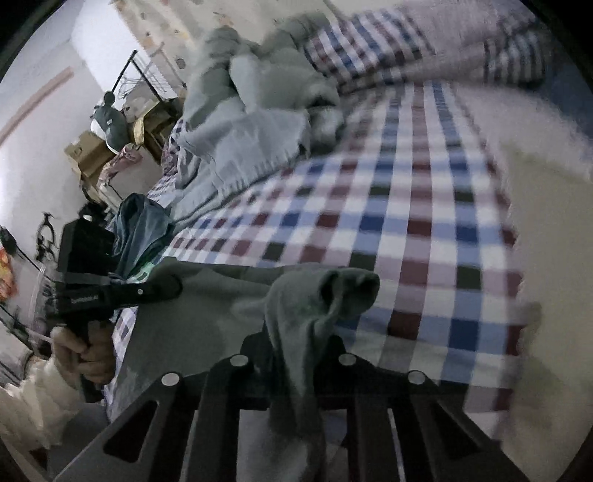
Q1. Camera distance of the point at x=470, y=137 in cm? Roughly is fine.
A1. Approx. 21 centimeters

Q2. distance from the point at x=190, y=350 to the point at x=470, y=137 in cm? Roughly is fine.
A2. Approx. 41 centimeters

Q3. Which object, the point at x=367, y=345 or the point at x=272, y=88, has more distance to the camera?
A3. The point at x=272, y=88

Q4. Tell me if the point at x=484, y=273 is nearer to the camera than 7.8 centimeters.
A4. No

